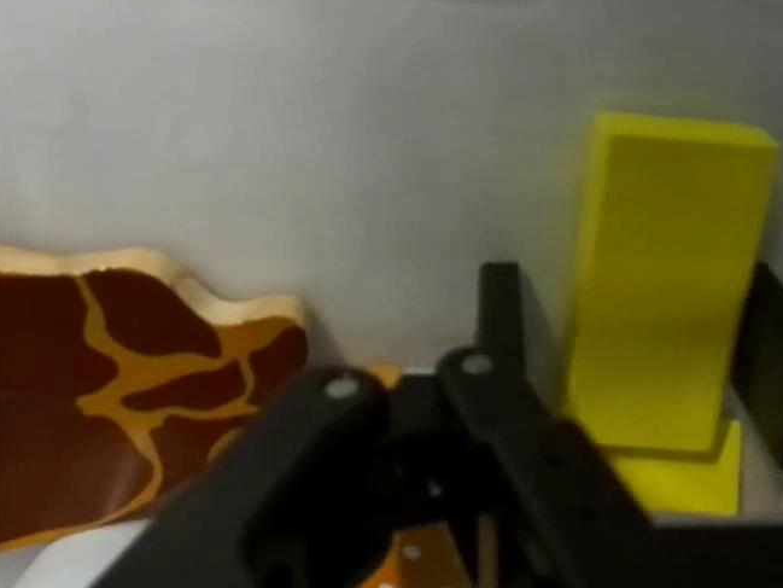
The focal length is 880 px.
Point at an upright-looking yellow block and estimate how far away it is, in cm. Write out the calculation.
Position in the image: (671, 283)
Edges: (643, 448), (688, 120)
Span in the image = √((688 − 643)² + (448 − 120)²) = 331 px
True span ≈ 6.3 cm
Distance = focal length × true span ÷ span in the image = 880 × 6.3 ÷ 331 = 16.7 cm
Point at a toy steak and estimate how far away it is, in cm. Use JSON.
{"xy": [13, 393], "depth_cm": 16.0}
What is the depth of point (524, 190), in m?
0.164
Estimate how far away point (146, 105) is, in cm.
15.9
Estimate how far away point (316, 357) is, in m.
0.176
